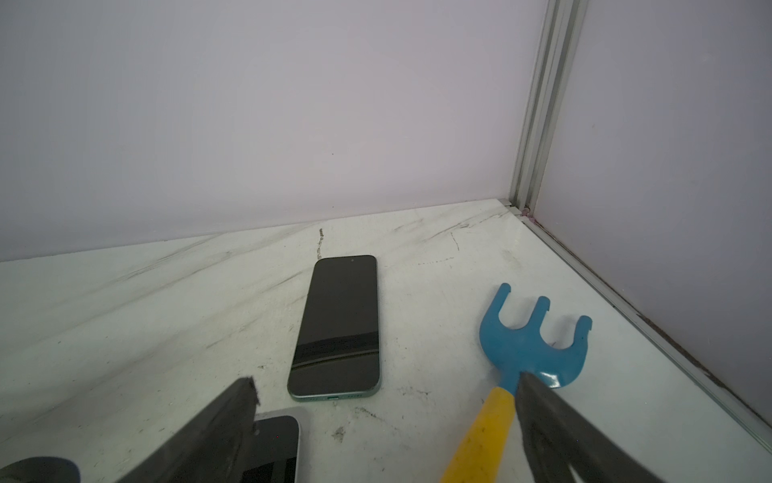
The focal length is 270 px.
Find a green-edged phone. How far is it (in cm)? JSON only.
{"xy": [336, 330], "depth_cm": 23.9}
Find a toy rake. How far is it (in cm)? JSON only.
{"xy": [531, 347], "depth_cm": 20.0}
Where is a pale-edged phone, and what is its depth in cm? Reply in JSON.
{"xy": [274, 444], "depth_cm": 17.0}
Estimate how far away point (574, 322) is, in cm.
24.0
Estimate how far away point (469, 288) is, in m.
0.280
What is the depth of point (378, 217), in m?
0.401
